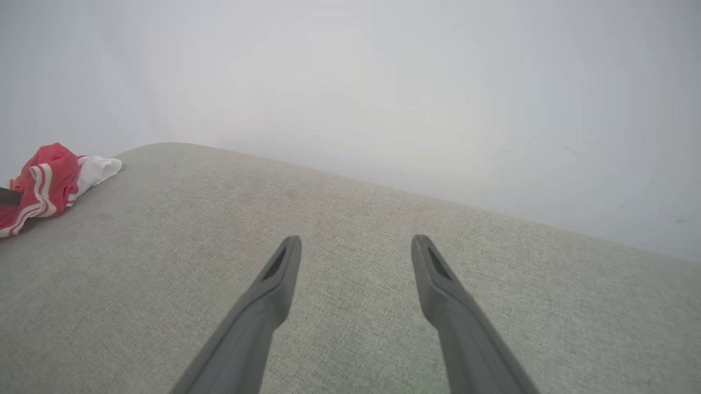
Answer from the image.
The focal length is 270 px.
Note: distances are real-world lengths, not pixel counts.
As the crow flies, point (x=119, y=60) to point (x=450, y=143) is 33.6 inches.
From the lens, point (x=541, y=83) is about 12.2 inches away.
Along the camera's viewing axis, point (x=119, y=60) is 27.2 inches out.
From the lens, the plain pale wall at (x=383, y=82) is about 15.7 inches away.
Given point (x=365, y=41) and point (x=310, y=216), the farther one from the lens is point (x=365, y=41).
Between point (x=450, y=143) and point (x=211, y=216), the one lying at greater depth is point (x=450, y=143).
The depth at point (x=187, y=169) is 15.5 inches.
